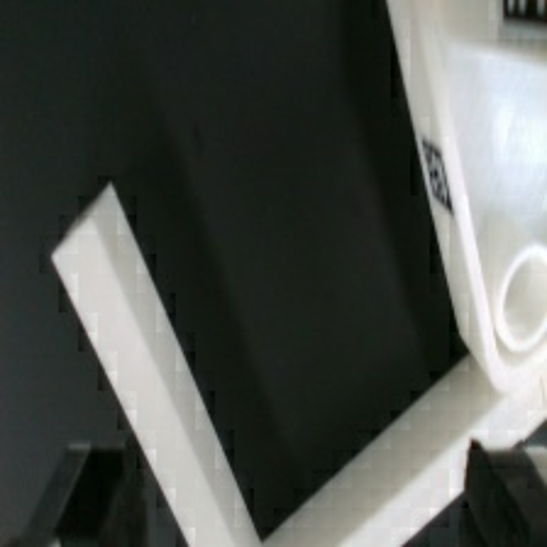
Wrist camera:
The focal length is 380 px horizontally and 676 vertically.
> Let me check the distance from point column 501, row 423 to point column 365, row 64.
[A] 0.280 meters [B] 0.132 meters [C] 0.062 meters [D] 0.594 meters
[B]
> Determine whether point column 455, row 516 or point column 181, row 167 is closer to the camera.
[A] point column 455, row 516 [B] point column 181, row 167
[B]
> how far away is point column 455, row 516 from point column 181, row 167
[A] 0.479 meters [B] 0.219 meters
[B]
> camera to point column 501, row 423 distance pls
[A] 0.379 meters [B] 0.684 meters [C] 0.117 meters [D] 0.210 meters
[D]
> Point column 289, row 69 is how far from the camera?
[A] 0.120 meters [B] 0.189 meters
[B]
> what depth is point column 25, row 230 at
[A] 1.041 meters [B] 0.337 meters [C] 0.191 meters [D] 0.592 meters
[C]
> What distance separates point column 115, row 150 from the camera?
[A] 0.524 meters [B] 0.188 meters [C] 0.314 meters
[B]
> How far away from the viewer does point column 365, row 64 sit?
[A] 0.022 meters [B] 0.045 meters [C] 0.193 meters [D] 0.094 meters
[C]
